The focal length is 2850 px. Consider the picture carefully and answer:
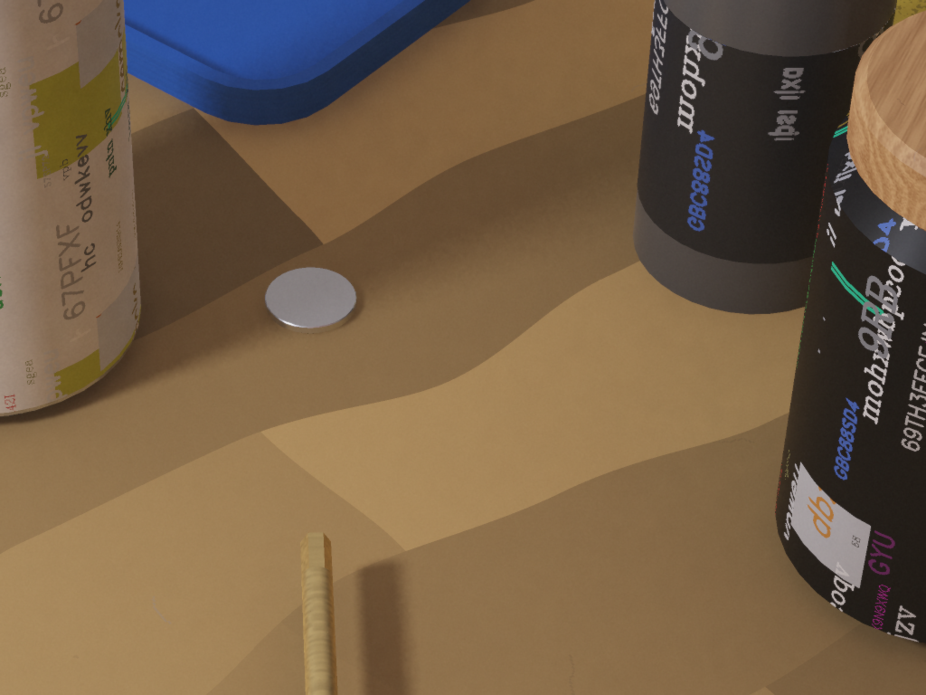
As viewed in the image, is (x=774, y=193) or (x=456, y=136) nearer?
(x=774, y=193)

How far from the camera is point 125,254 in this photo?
1.980 feet

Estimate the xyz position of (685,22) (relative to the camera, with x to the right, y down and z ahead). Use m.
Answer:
(0.047, -0.069, 0.601)

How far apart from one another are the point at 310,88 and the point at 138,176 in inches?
1.88

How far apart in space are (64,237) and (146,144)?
104 millimetres

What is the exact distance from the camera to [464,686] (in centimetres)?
55.7

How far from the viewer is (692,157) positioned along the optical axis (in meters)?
0.62

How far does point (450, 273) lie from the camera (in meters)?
0.65

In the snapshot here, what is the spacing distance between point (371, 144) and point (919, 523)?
19.7cm

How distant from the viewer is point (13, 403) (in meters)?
0.60

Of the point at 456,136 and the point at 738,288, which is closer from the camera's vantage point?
the point at 738,288

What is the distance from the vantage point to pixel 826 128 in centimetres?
60.9

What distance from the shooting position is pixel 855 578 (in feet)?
1.83

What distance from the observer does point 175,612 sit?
1.868ft

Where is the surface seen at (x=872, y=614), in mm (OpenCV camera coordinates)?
(81, 53, 562)

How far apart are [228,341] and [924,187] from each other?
18.9 centimetres

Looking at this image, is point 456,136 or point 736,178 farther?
point 456,136
